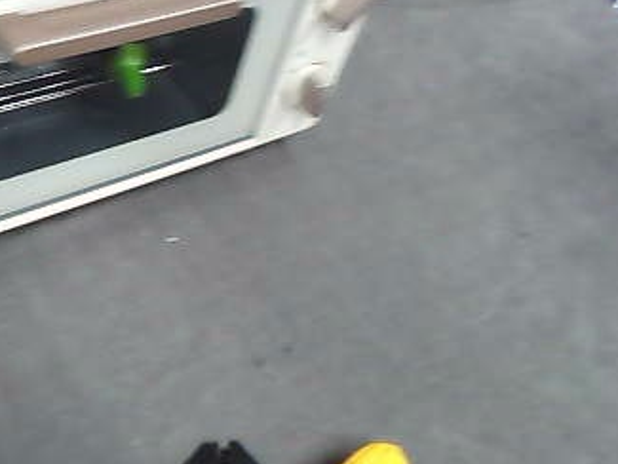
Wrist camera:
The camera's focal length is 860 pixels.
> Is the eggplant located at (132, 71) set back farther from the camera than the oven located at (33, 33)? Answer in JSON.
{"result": true}
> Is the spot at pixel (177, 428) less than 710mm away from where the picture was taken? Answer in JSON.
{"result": true}
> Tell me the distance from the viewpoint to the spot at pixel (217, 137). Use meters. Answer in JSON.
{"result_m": 0.622}
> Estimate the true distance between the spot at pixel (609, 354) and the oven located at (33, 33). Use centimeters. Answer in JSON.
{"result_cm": 47.4}
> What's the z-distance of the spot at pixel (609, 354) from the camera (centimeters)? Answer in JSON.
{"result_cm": 66.4}
